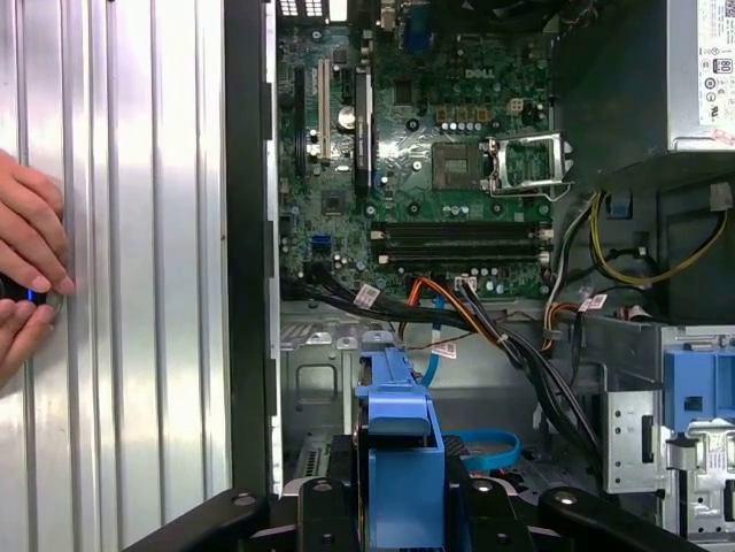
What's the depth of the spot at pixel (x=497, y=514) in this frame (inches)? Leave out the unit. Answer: 3.9
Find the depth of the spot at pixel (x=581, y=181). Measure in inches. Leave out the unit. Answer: 14.7
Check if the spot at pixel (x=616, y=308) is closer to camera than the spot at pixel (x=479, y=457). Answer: Nope.
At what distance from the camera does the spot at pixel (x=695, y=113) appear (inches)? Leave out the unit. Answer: 10.7
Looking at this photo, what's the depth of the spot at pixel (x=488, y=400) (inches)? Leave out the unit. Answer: 16.9
